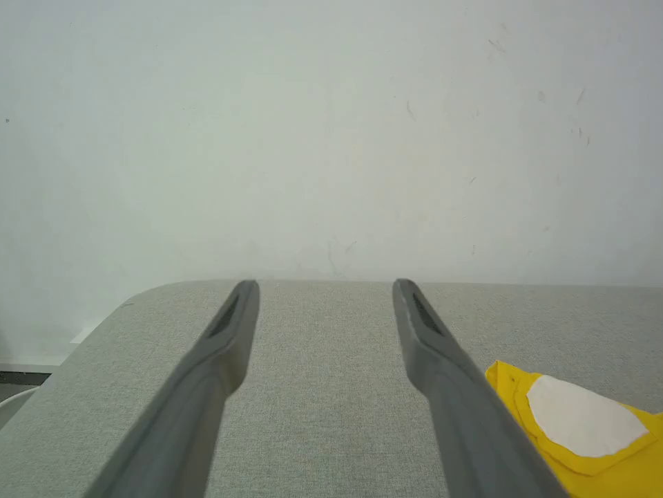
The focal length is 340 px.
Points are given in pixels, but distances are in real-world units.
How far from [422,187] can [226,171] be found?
0.332 metres

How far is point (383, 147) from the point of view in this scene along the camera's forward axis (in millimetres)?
548

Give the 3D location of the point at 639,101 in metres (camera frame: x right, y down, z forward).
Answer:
(0.487, -0.233, 0.505)

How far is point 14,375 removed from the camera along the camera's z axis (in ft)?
2.692

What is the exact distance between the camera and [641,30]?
0.461 m

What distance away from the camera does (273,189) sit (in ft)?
1.922

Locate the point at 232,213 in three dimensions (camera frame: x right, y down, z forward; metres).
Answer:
(-0.174, -0.063, 0.607)

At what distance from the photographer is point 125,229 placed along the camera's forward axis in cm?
62.8

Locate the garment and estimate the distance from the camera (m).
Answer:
[657, 443], 0.233 m

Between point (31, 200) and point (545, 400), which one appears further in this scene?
point (31, 200)

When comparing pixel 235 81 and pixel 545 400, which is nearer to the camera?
pixel 545 400

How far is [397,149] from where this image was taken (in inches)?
21.61

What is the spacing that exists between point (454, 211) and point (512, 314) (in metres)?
0.242

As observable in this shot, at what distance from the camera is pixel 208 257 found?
650 mm

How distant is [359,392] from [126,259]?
1.844 ft

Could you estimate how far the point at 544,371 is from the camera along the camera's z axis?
1.005 ft

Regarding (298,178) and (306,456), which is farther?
(298,178)

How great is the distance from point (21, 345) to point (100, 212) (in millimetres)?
442
